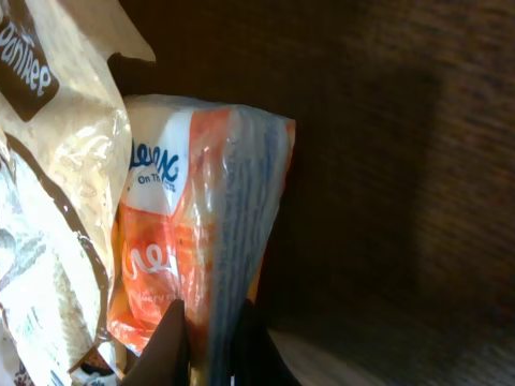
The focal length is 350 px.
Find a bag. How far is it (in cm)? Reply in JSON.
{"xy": [210, 159], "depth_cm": 6.6}
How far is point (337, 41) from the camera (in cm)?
7.1
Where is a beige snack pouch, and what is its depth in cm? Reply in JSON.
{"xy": [53, 118], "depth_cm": 9.7}
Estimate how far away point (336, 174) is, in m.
0.08
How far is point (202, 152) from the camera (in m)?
0.07
